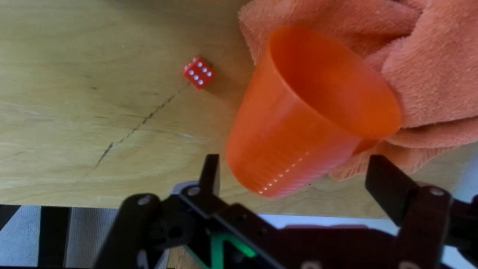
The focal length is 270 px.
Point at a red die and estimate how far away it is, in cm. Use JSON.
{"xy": [199, 73], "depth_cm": 16.9}
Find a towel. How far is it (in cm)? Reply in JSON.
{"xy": [437, 71], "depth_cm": 13.7}
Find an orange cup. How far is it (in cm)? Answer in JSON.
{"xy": [283, 126], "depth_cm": 12.3}
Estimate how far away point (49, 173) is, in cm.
18.7
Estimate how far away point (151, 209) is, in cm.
10.1
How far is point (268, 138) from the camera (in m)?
0.132
